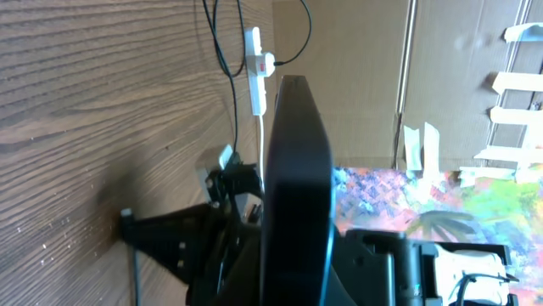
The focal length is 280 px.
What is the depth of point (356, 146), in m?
1.06
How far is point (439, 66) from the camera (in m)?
0.90
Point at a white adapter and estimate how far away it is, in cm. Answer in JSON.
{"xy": [259, 60], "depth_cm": 63.4}
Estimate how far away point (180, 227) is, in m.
0.25
